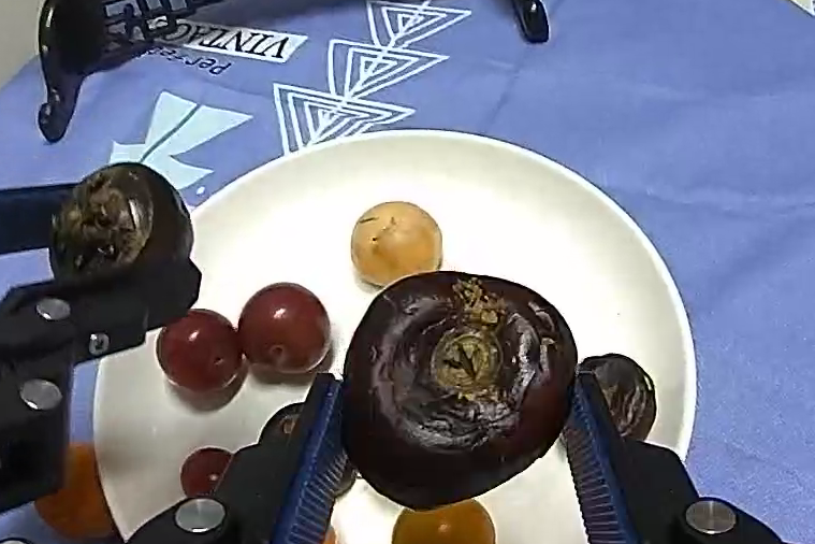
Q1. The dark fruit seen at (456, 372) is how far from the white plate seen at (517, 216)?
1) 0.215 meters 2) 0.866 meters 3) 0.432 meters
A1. 1) 0.215 meters

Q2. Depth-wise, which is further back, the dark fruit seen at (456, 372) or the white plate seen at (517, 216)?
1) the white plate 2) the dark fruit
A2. 1) the white plate

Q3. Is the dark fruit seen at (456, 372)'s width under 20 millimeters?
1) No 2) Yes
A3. 1) No

